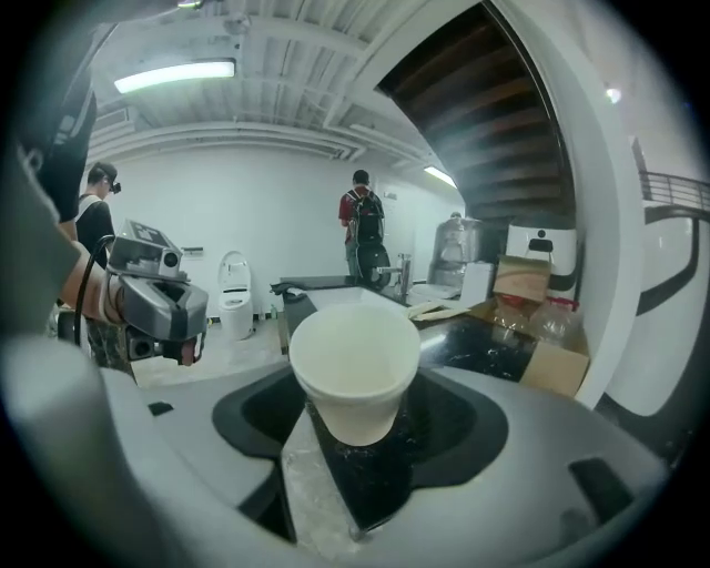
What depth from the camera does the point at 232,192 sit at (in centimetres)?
179.6

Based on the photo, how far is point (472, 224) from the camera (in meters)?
1.273

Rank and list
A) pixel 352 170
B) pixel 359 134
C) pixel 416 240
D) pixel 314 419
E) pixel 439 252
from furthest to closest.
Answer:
pixel 416 240, pixel 352 170, pixel 359 134, pixel 439 252, pixel 314 419

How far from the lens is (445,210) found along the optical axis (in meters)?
3.689

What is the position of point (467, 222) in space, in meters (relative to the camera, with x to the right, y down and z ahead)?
(1.014, -0.546, 1.305)

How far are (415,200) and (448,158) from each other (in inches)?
68.15

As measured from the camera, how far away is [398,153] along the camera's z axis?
2277mm

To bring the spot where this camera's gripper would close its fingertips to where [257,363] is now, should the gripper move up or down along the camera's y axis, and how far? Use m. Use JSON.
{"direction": "down", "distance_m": 0.703}

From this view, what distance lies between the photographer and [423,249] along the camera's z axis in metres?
3.512

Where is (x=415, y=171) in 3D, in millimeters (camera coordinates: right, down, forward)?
(1289, -2375, 3089)

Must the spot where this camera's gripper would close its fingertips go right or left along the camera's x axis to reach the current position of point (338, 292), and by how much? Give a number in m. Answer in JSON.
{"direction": "left", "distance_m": 0.061}

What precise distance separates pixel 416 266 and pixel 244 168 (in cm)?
353.2

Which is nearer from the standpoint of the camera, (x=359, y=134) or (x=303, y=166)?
(x=359, y=134)

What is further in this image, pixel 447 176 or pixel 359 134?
pixel 447 176

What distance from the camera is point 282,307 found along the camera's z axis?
2.377m

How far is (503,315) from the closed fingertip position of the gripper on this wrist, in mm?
1032

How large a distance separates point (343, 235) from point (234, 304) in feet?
5.965

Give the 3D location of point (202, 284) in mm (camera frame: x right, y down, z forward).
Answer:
(-2031, 19, 1800)

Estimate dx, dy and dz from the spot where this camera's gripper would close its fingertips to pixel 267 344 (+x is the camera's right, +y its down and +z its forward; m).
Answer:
(-0.962, 0.633, 1.597)

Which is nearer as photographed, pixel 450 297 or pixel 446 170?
pixel 450 297

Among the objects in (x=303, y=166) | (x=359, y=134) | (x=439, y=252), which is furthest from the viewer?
(x=303, y=166)

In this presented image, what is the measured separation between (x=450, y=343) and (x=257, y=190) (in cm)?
262.6

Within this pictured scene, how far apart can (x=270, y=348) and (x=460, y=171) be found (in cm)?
294.0

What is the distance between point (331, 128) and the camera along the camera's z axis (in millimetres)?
1616

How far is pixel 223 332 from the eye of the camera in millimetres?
1797

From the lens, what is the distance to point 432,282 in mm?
1617

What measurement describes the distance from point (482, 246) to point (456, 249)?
0.230 meters
